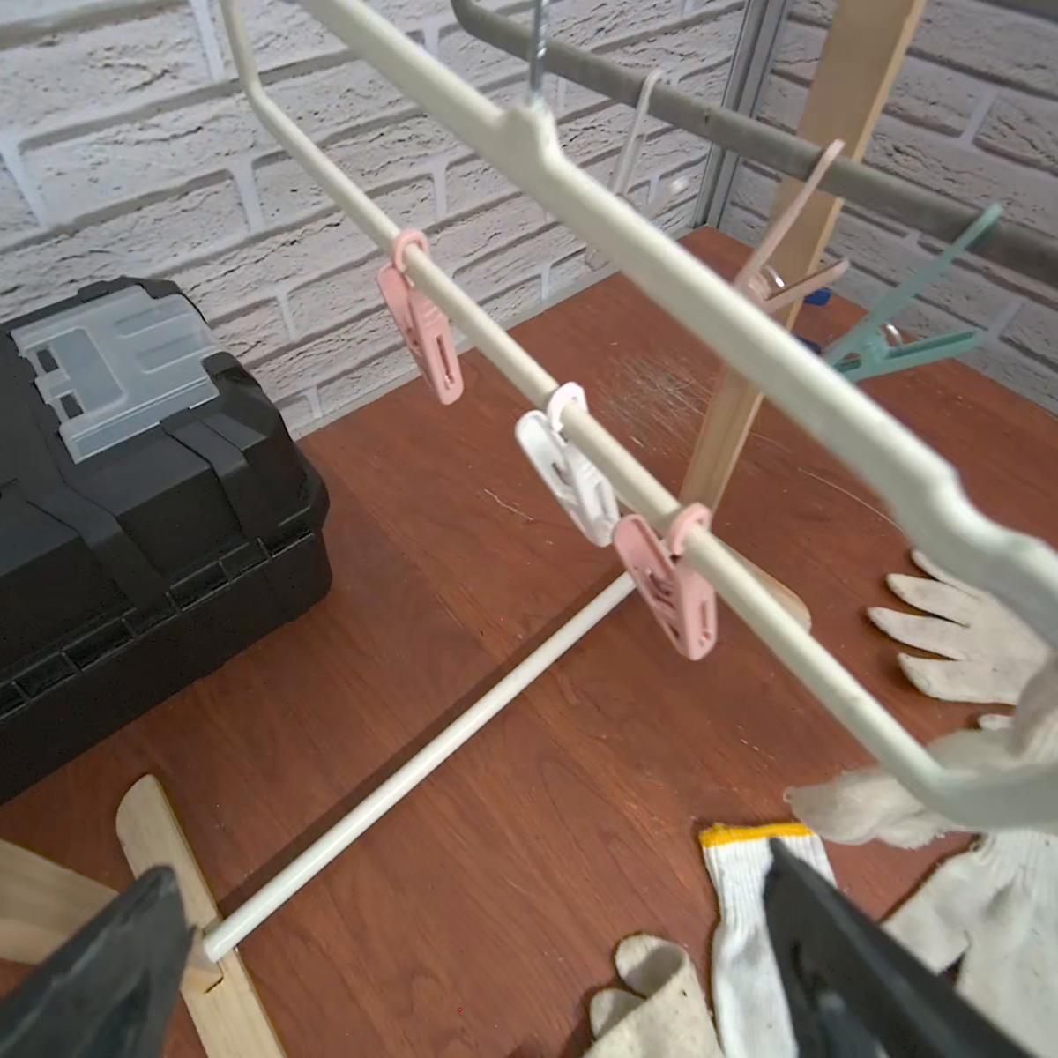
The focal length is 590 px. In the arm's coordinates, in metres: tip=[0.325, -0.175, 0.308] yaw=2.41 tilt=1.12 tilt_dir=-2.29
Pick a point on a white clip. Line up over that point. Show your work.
White clip: at (578, 487)
Where the gripper would land: (490, 990)
Error right in the picture ≈ 0.029 m
Error up in the picture ≈ 0.098 m
Picture right, in the arm's axes = (cos(yaw), sin(yaw)) = (cos(2.41), sin(2.41)) = (-0.744, 0.668)
Picture up, in the arm's axes = (-sin(yaw), cos(yaw)) = (-0.668, -0.744)
Move = error right · picture right + error up · picture up = 0.029 · (-0.744, 0.668) + 0.098 · (-0.668, -0.744) = (-0.087, -0.054) m
Target = tip + move = (0.325, -0.175) + (-0.087, -0.054) = (0.238, -0.229) m
Length of the move = √((-0.087)² + (-0.054)²) = 0.102 m
Lined up already (within 0.02 m)? 0.102 ≥ 0.02, so no
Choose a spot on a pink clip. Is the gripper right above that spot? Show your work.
Pink clip: at (420, 317)
Where the gripper would land: (490, 990)
Error right in the picture ≈ -0.020 m
Error up in the picture ≈ 0.157 m
Picture right, in the arm's axes = (cos(yaw), sin(yaw)) = (cos(2.41), sin(2.41)) = (-0.744, 0.668)
Picture up, in the arm's axes = (-sin(yaw), cos(yaw)) = (-0.668, -0.744)
Move = error right · picture right + error up · picture up = -0.020 · (-0.744, 0.668) + 0.157 · (-0.668, -0.744) = (-0.090, -0.130) m
Target = tip + move = (0.325, -0.175) + (-0.090, -0.130) = (0.235, -0.305) m
Length of the move = √((-0.090)² + (-0.130)²) = 0.158 m
Lined up (within 0.02 m)? 0.158 ≥ 0.02, so no
